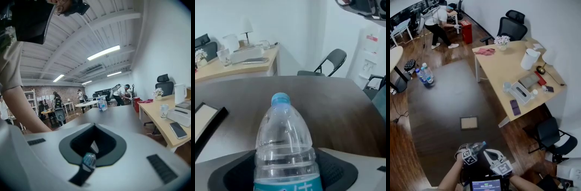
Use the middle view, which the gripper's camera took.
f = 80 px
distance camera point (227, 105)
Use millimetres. 174
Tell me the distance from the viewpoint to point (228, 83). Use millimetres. 261
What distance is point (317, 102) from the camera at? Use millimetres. 189
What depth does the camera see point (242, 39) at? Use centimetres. 107
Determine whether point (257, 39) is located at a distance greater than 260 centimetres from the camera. nope
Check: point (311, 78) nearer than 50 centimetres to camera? yep
